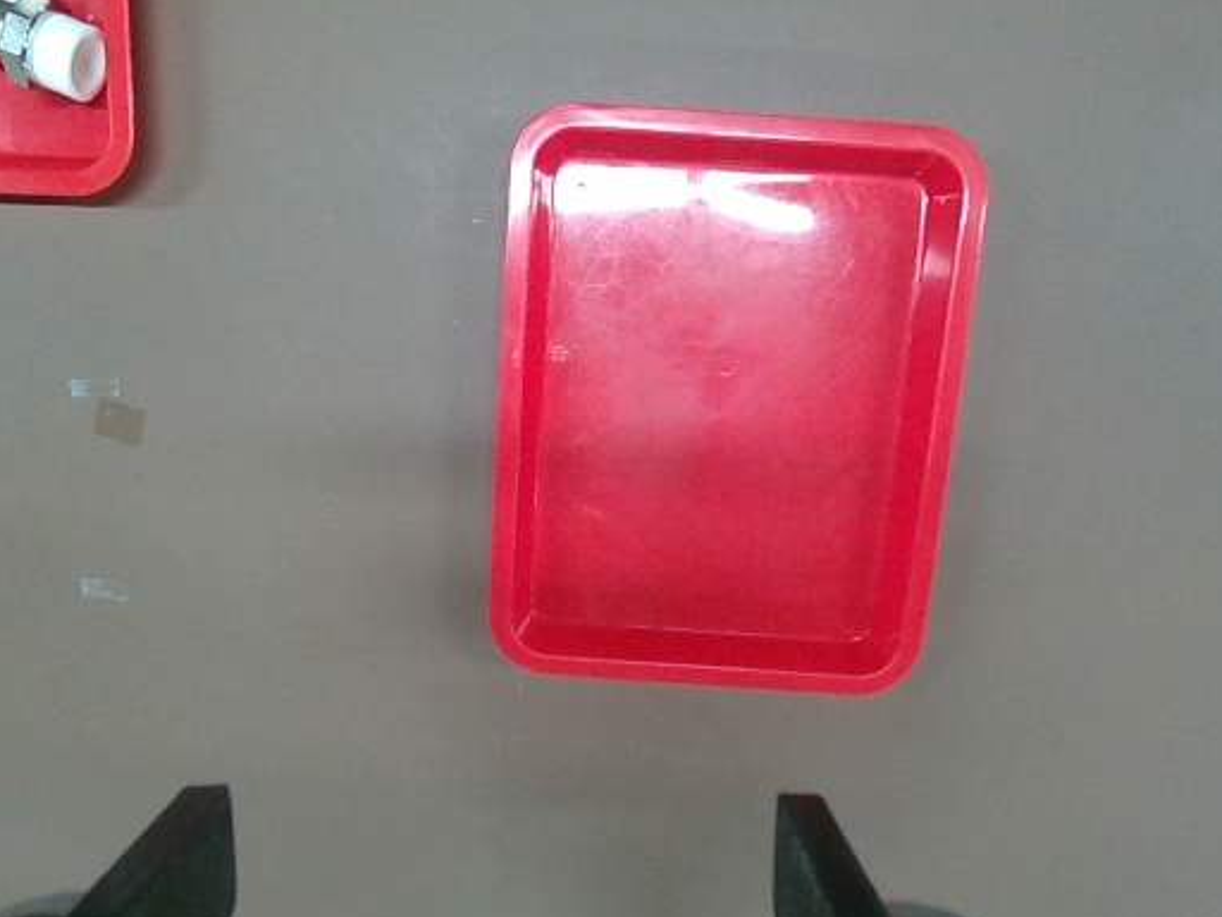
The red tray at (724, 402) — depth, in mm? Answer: 559mm.
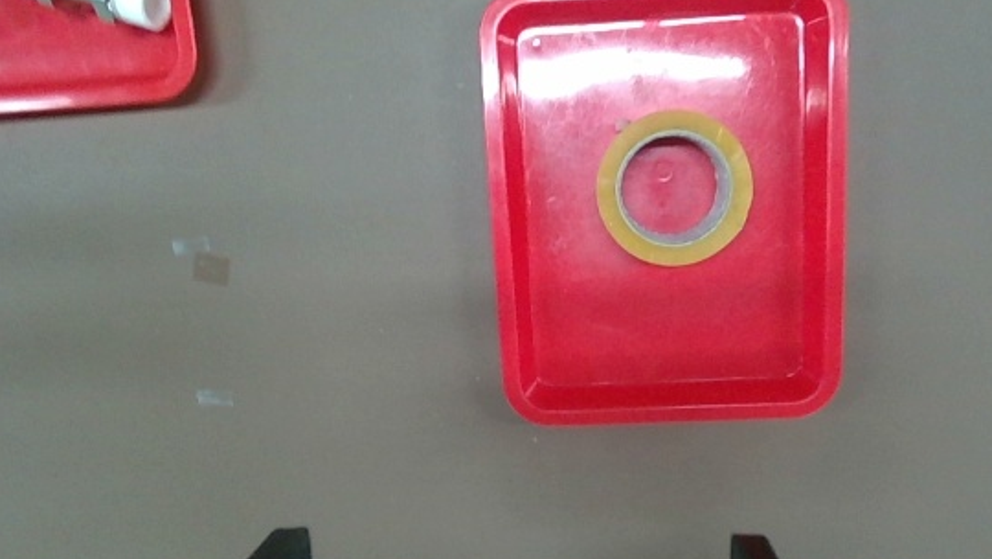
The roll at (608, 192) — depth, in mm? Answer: 534mm.
